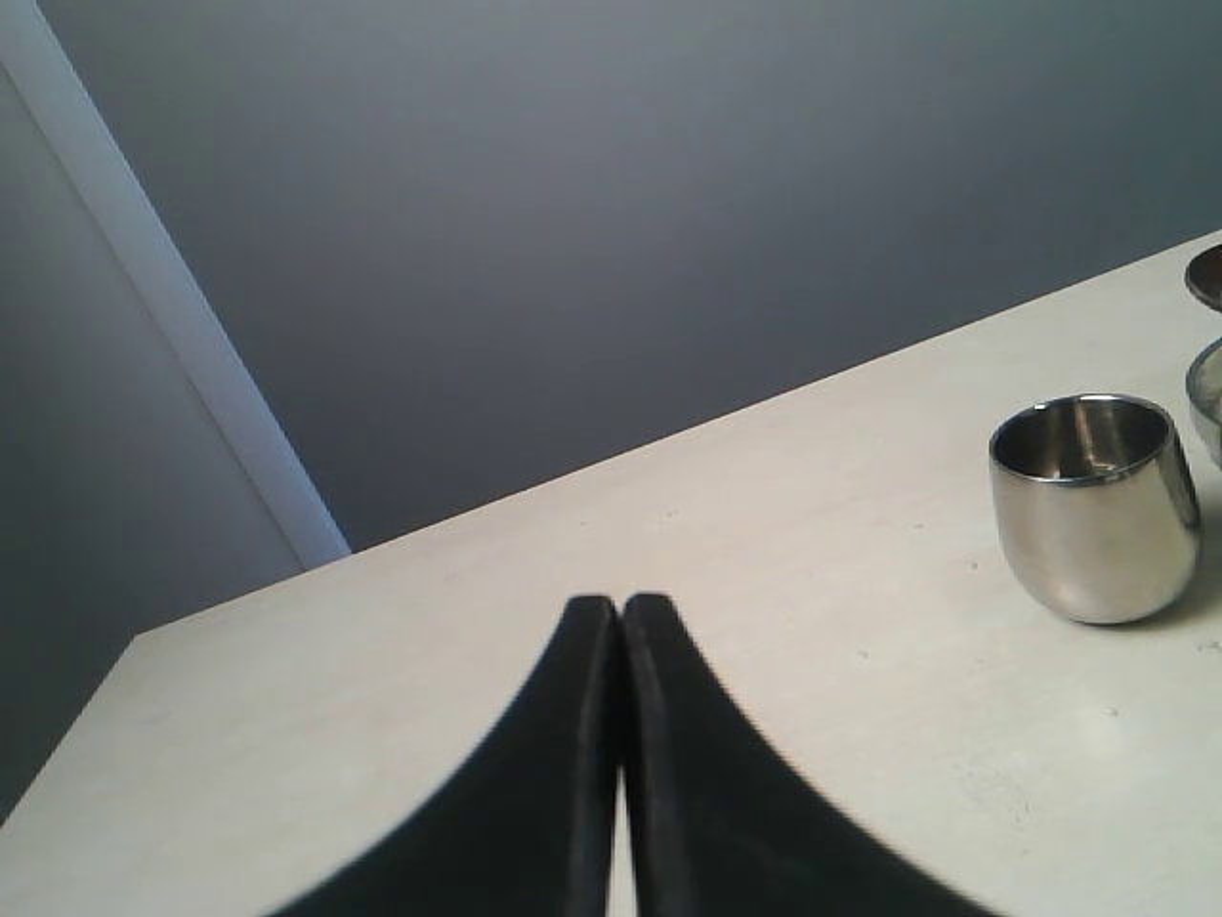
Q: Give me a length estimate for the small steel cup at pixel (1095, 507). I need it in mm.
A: 104 mm
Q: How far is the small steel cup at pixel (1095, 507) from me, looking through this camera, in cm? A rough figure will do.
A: 37 cm
